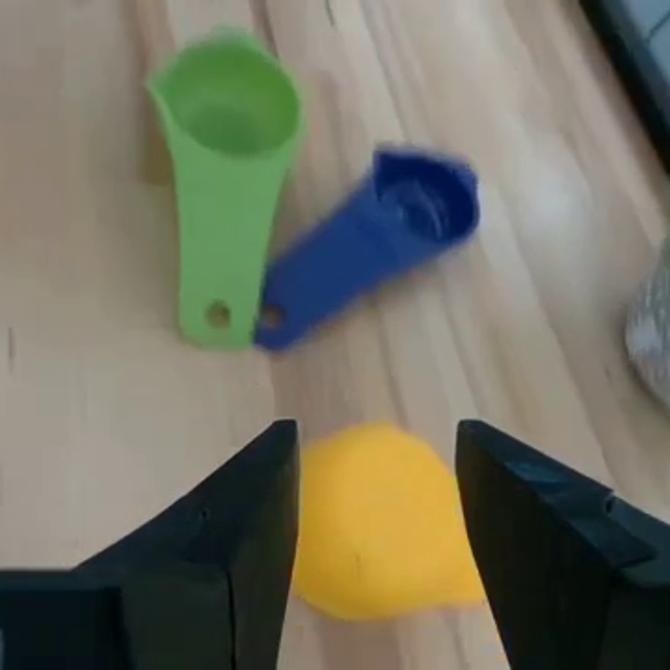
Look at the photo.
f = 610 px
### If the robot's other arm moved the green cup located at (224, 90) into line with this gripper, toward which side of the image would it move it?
right

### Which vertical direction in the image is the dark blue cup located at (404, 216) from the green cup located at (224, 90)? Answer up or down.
down

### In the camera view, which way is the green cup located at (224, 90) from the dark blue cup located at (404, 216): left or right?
left

